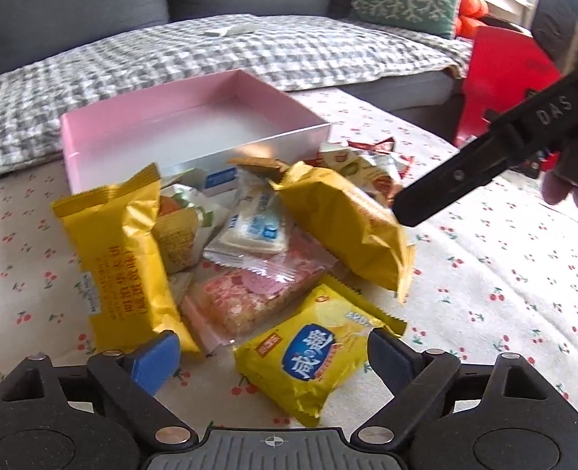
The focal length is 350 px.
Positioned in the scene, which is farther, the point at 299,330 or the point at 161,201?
the point at 161,201

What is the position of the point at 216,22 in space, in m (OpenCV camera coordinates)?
(-0.175, -0.536, 0.741)

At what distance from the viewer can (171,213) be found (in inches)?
8.00

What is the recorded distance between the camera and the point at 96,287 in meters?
0.162

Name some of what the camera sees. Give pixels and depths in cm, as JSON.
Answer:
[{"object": "pink rice crisp bar", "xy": [247, 296], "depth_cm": 19.6}, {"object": "checked blanket", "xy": [191, 51], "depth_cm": 47.2}, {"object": "small yellow cracker packet", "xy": [312, 370], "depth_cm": 16.4}, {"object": "yellow waffle sandwich packet", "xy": [344, 227], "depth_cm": 22.4}, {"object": "empty pink box", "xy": [98, 134], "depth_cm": 37.4}]

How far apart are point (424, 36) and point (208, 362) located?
3.529 ft

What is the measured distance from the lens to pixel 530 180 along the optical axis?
39.5 centimetres

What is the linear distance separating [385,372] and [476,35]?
0.679m

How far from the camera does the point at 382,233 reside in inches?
8.81

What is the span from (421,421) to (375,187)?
0.233 metres

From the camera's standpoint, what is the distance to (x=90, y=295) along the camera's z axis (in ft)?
0.532

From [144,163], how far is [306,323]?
0.255 m

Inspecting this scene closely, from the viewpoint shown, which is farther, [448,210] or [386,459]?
[448,210]

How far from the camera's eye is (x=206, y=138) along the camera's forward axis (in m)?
0.379

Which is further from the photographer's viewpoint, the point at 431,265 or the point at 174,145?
the point at 174,145

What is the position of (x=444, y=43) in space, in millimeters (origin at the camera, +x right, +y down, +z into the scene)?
(461, -568, 838)

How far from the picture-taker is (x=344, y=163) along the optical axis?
28.9 cm

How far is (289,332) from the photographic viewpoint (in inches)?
7.05
